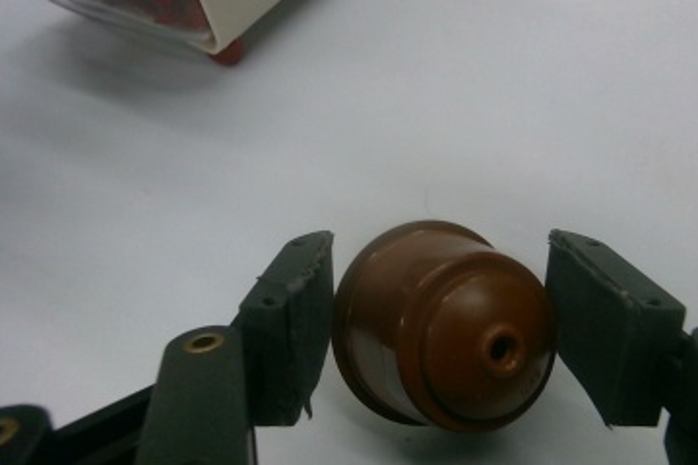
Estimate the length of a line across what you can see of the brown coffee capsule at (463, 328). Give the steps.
Physical span ≈ 4.5 cm
Edges: (336, 307), (554, 344)
Apparent span = √((554 − 336)² + (344 − 307)²) = 221 px
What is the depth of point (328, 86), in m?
0.188
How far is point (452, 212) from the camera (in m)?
0.150
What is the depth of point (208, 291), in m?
0.136
